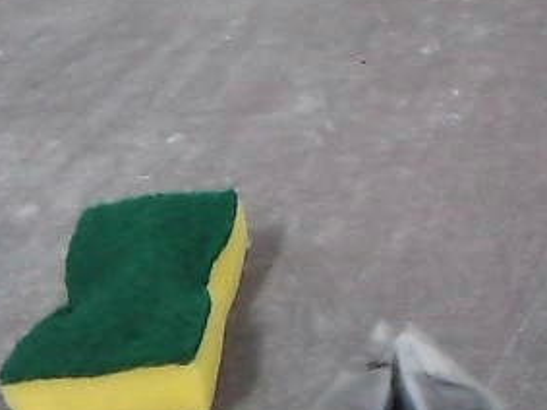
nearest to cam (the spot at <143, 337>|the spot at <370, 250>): The spot at <143, 337>.
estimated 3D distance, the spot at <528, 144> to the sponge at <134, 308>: 20.3 centimetres.
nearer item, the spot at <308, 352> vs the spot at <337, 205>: The spot at <308, 352>.
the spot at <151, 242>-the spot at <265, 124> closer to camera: The spot at <151, 242>.
